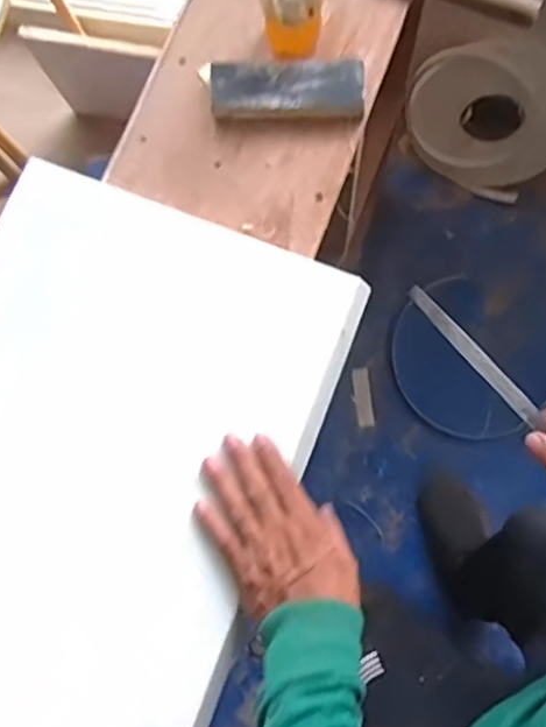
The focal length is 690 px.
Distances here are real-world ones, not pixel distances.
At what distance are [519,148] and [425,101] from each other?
21.9 centimetres

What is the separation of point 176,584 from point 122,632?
108 mm

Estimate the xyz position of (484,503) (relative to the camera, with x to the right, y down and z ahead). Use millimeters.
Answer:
(415, 272, 1338)

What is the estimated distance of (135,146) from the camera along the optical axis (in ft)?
2.095

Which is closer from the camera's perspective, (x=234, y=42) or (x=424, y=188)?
(x=234, y=42)

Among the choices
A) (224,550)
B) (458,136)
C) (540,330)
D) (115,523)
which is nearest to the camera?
(224,550)

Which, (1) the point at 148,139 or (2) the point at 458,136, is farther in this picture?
(2) the point at 458,136

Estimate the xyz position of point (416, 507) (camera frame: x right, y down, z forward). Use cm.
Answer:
(28.3, 28.0, 135.5)

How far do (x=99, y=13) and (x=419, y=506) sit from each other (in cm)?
124.7

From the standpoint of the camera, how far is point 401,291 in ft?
4.764

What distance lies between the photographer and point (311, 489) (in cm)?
134.8

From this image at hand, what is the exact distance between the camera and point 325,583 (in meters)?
0.519

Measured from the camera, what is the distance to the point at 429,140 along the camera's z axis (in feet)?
4.508

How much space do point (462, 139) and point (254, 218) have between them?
907 mm

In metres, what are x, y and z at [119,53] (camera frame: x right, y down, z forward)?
(-0.278, -0.566, 1.239)

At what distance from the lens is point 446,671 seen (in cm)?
67.1

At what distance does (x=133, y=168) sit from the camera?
0.626 metres

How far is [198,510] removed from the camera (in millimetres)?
555

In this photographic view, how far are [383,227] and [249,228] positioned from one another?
886 millimetres

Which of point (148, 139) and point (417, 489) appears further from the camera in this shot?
point (417, 489)

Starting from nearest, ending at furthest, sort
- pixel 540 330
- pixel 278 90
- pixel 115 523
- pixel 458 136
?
pixel 278 90, pixel 115 523, pixel 458 136, pixel 540 330

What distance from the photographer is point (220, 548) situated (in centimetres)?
55.0

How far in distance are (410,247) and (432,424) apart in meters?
0.383
